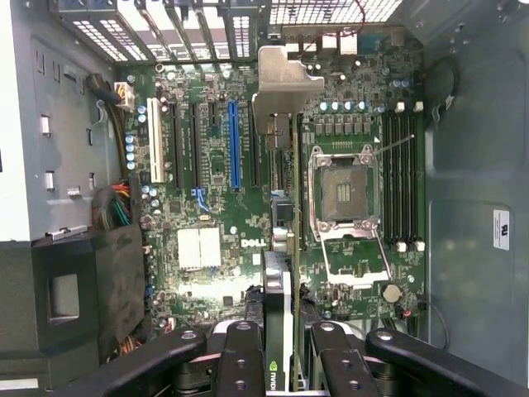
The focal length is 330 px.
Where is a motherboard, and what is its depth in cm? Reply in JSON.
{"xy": [210, 174], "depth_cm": 34.8}
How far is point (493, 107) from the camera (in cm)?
25.0
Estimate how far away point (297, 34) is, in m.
0.32
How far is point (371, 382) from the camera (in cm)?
7.5
